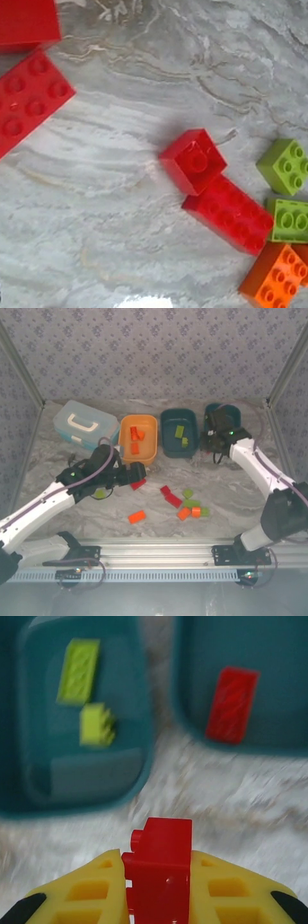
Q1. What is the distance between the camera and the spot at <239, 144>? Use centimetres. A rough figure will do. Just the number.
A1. 33

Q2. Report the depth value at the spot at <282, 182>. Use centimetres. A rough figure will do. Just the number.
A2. 33

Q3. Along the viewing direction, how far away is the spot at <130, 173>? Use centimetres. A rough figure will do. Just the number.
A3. 29

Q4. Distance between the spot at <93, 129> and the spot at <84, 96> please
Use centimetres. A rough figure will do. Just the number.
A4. 2

